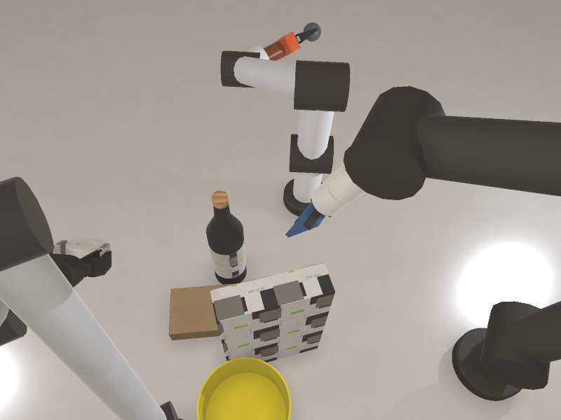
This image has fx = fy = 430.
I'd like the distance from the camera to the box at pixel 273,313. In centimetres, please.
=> Around 69.3 cm.
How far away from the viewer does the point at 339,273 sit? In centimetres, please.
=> Around 103.7 cm.
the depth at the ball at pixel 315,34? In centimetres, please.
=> It's about 118.6 cm away.
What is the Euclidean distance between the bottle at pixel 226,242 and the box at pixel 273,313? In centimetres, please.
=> About 21.4 cm.
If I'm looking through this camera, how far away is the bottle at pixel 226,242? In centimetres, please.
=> Depth: 85.4 cm.
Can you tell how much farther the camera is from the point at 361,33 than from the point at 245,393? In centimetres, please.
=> The point at 361,33 sits 74.4 cm further back.
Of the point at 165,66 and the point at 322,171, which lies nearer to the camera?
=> the point at 322,171
